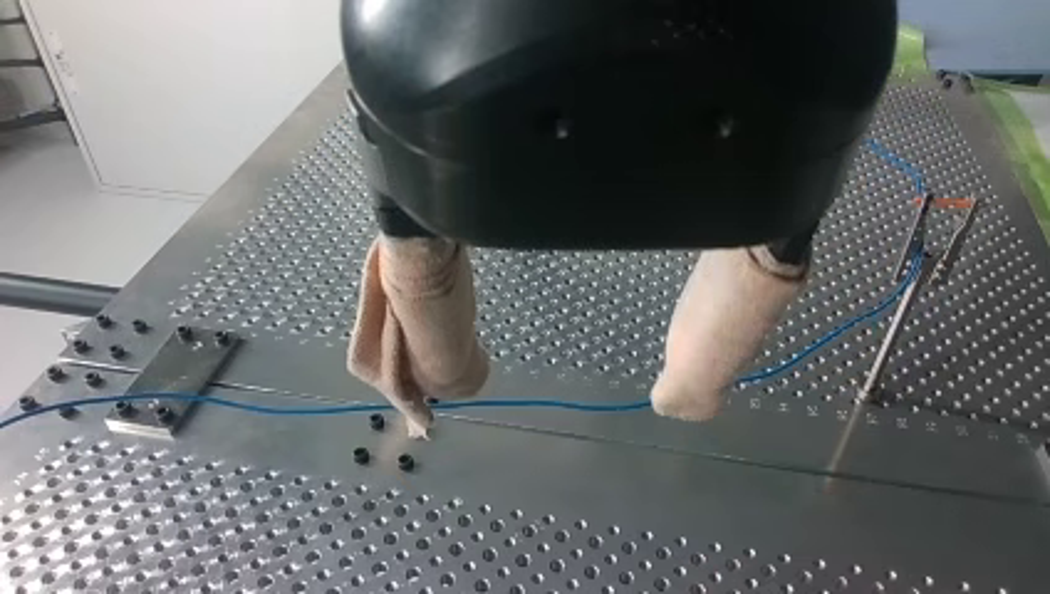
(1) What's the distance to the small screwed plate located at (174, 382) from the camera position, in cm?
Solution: Approximately 53.9 cm.
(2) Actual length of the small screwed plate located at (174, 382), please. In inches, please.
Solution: Approximately 4.0 in.
